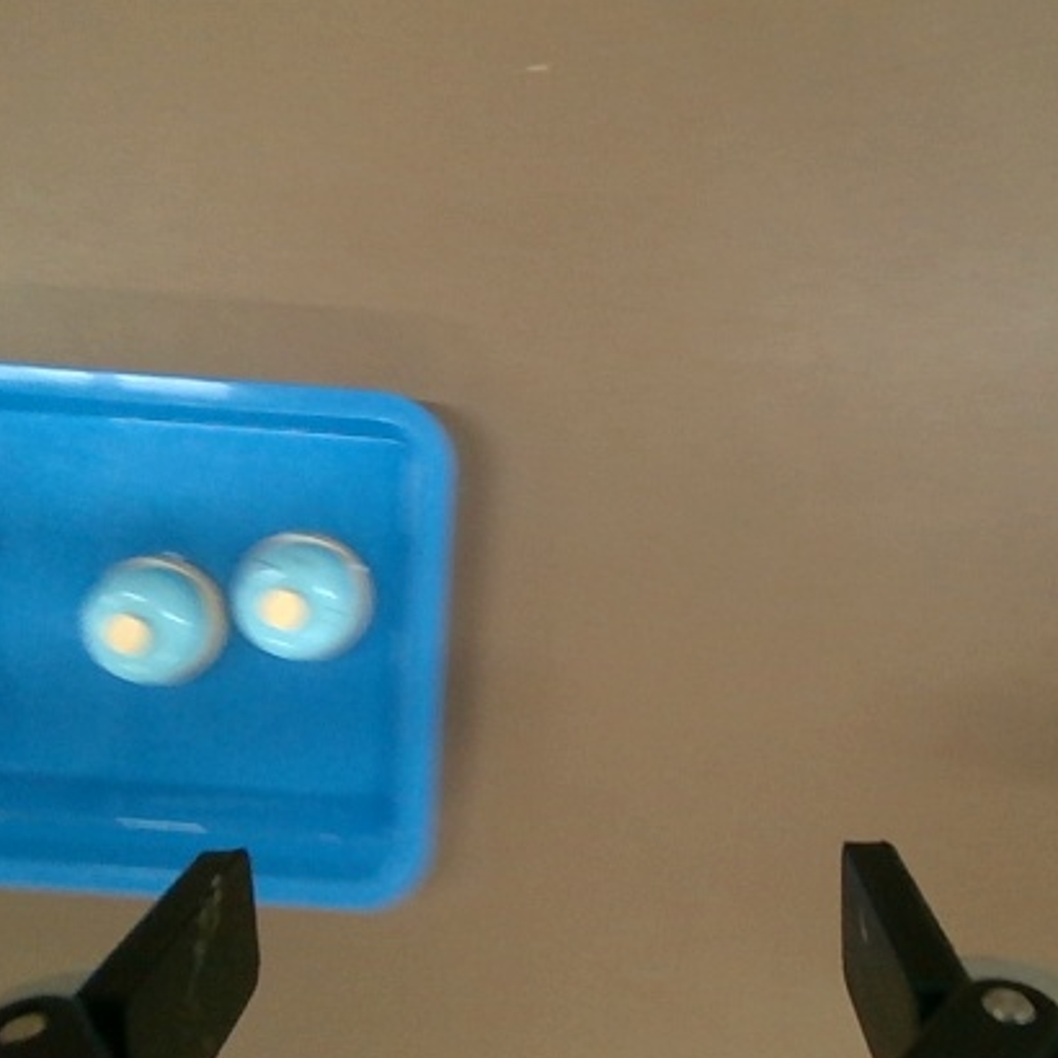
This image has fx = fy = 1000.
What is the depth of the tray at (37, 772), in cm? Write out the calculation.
True size ≈ 26.8 cm
Opposite edges: (90, 888), (125, 375)
Size in pixels = √((125 - 90)² + (888 - 375)²) = 514 px
Distance from the camera = focal length × true size / size in pixels = 1000 × 26.8 / 514 = 52.1 cm
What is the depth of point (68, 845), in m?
0.527
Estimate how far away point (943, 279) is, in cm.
51.2
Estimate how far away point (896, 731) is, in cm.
53.3
